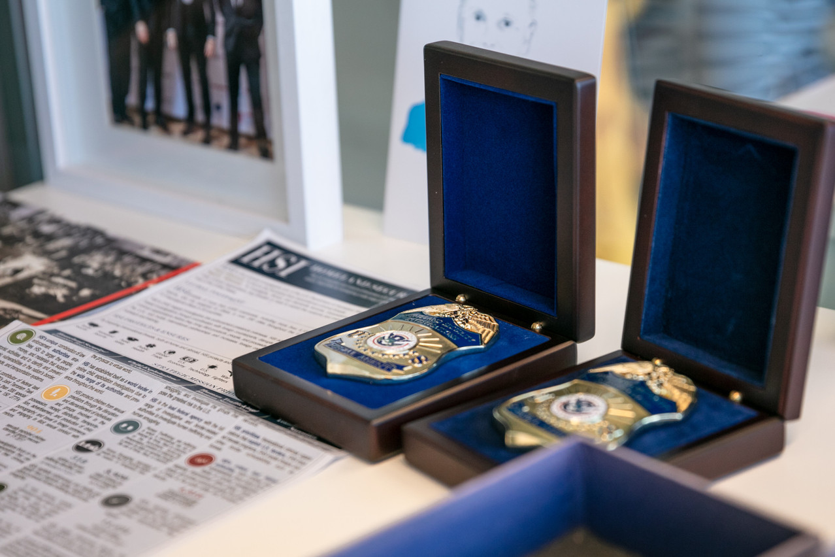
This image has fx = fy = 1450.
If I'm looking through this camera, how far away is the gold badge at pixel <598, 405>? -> Around 48.3 cm.
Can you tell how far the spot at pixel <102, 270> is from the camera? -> Around 70.3 cm.
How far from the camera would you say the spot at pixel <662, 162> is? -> Around 51.0 cm.
